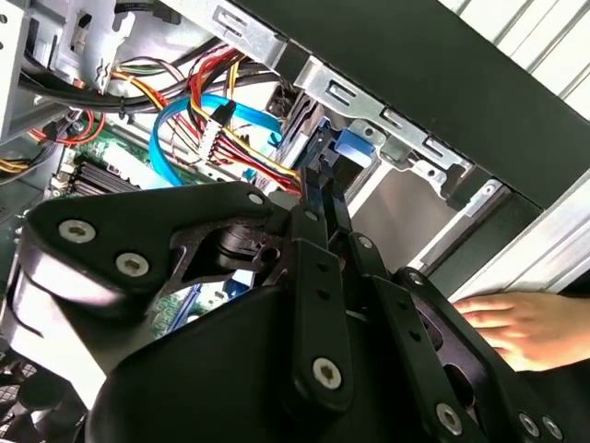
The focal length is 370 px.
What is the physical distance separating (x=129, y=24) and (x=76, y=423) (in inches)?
13.42

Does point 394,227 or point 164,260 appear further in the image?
point 394,227

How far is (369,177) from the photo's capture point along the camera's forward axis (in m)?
0.174

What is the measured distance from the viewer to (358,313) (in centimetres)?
10.0

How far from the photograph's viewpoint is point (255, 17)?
12.5 cm

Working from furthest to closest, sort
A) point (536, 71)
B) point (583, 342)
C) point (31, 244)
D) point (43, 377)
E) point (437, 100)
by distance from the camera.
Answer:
point (583, 342) > point (43, 377) > point (536, 71) > point (437, 100) > point (31, 244)

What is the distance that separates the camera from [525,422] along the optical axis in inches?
3.13

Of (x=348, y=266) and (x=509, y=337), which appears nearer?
(x=348, y=266)

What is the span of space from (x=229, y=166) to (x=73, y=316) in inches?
10.48

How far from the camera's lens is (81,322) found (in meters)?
0.067

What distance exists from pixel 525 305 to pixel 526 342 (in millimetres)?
40

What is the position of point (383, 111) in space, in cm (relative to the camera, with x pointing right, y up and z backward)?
(3.5, 4.3, -14.3)

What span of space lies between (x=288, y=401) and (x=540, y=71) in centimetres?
34.6

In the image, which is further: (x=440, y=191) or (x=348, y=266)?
(x=440, y=191)

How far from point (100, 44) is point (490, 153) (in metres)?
0.236

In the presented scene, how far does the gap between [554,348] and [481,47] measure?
15.48 inches

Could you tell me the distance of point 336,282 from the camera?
0.090 metres

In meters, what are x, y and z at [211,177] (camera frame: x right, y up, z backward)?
(-0.074, 0.039, -0.334)

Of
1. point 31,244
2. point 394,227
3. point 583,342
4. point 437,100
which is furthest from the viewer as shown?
point 583,342

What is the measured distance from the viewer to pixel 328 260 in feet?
0.319

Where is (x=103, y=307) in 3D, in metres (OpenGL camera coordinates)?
(-0.035, -0.016, -0.068)

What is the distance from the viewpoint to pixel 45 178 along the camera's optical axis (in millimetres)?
339

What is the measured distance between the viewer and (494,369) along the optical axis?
0.303 feet
